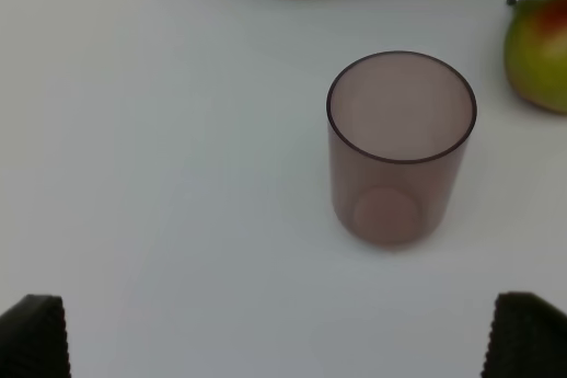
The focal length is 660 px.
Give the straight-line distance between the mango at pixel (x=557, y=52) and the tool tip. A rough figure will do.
11 inches
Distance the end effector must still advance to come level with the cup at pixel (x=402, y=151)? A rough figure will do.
8 inches
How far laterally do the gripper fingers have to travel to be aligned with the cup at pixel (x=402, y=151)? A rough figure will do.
right by 3 inches
